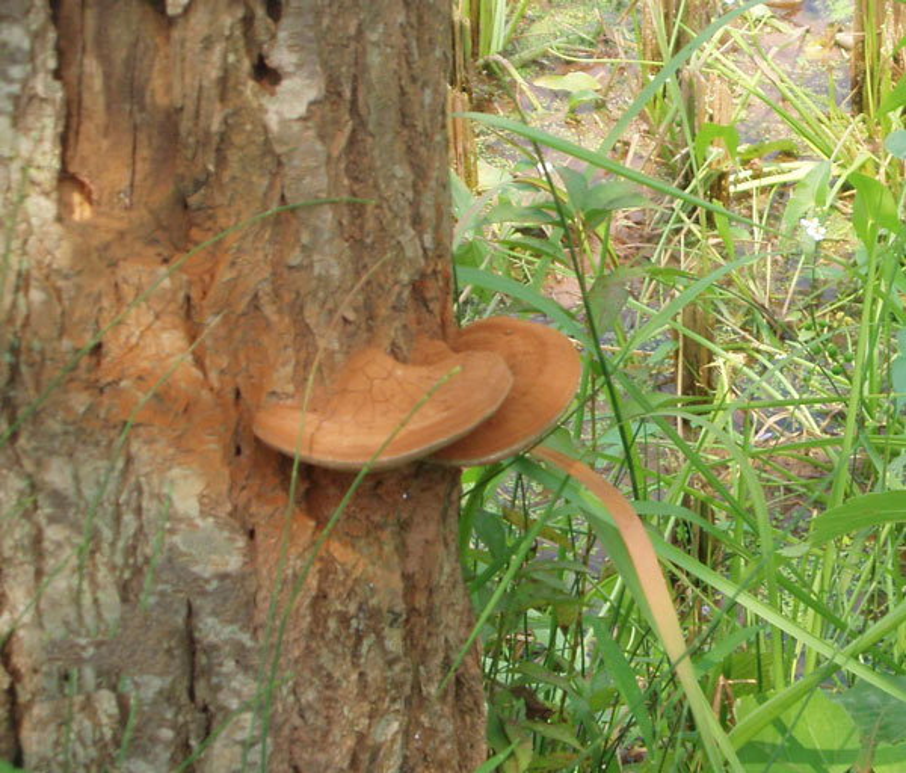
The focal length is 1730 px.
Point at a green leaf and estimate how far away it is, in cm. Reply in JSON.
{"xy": [624, 680], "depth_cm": 121.8}
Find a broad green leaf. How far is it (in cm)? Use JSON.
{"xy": [873, 209], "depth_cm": 158.7}
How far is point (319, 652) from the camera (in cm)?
112.8
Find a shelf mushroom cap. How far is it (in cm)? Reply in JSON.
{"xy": [390, 409], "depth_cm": 106.1}
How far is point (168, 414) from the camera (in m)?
1.06
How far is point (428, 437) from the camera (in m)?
1.02
